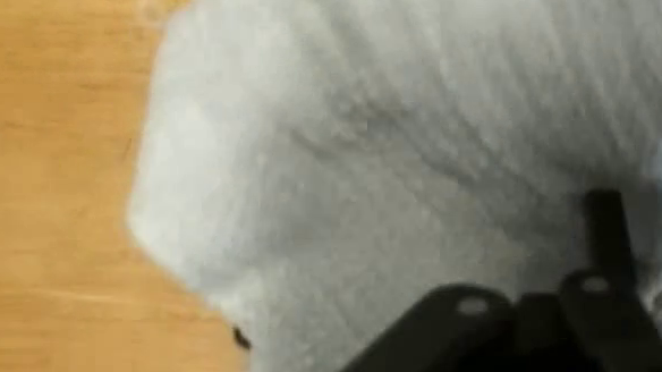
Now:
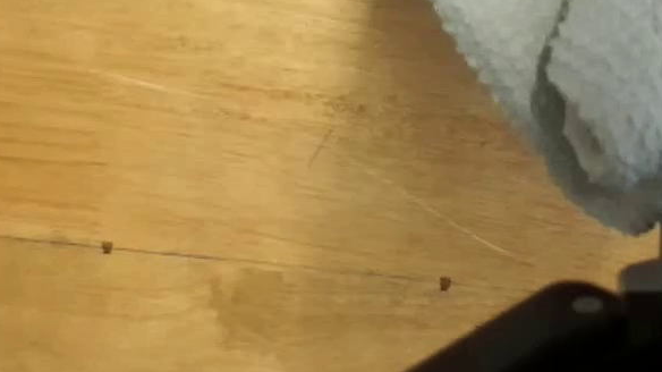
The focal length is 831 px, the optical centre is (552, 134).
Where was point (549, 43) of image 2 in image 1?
hidden
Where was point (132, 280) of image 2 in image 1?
out of view
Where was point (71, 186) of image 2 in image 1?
out of view
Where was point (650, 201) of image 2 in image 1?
moved
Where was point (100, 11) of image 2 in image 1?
[38, 235]
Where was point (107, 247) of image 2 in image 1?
out of view
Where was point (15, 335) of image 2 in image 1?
out of view
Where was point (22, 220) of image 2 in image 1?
out of view
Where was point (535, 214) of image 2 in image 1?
out of view
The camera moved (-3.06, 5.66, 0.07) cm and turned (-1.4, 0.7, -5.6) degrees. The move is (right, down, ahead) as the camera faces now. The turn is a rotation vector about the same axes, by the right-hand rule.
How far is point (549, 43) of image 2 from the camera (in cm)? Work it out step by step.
In image 1: hidden, so can't triangulate
Estimated depth ≈ 16.4 cm
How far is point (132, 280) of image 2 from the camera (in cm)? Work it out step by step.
In image 1: out of view, so can't triangulate
Estimated depth ≈ 33.7 cm
